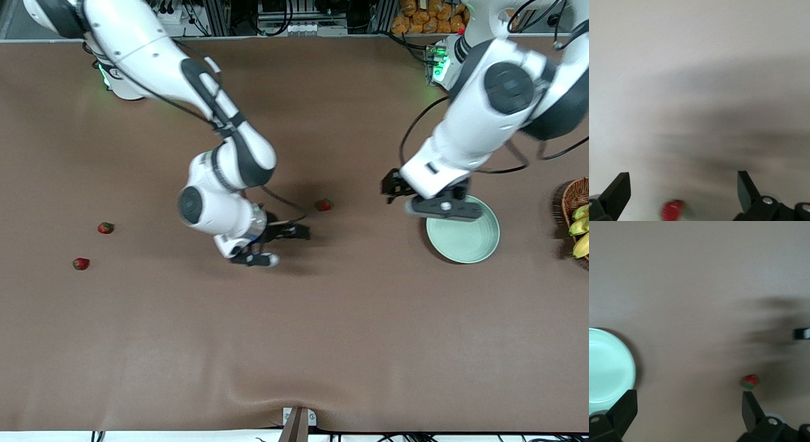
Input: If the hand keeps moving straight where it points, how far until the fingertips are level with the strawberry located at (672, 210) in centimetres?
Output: Around 8.6 centimeters.
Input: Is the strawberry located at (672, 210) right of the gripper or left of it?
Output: Left.
